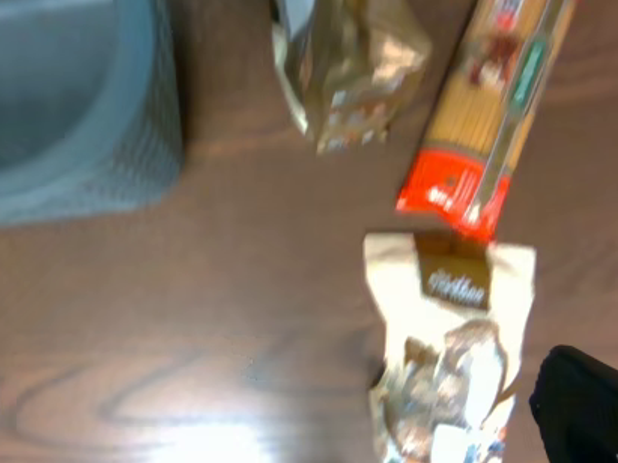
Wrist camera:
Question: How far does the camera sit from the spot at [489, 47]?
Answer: It's 0.455 meters away.

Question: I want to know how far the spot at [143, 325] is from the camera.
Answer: 0.455 meters or so.

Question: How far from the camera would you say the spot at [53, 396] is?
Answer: Estimated at 0.447 meters.

